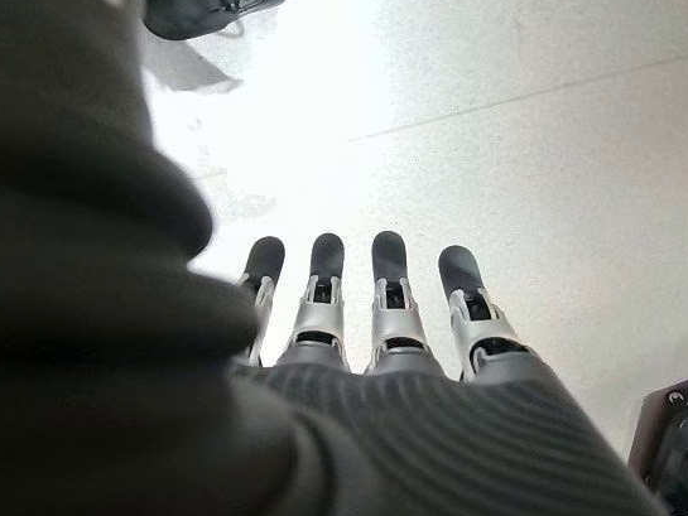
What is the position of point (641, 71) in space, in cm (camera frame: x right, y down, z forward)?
(44.9, -28.3, 57.6)

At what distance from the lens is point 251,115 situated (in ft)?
1.678

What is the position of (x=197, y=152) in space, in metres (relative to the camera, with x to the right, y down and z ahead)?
(-0.206, -0.150, 0.517)

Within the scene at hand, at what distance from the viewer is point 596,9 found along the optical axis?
528 millimetres

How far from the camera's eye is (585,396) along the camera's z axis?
895mm

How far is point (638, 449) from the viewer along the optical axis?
928 mm

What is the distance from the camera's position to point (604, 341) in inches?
32.35

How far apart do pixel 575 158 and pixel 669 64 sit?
0.610ft

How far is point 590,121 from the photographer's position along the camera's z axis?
1.962ft

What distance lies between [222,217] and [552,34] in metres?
0.542

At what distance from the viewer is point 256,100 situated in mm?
505

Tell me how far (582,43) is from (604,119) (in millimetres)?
124

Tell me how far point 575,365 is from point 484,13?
725 millimetres

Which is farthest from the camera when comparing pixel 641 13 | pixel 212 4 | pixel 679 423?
pixel 679 423

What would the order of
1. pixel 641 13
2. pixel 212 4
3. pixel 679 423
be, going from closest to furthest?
1. pixel 212 4
2. pixel 641 13
3. pixel 679 423

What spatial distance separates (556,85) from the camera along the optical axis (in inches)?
22.23

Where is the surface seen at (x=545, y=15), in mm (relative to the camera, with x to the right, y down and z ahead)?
(278, -334, 521)

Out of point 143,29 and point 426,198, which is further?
point 426,198

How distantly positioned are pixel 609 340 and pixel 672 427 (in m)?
0.247

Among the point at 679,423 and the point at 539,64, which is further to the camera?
the point at 679,423

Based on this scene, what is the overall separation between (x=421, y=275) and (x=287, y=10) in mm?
456

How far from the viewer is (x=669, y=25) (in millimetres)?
554

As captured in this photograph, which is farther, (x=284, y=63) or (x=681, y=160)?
(x=681, y=160)
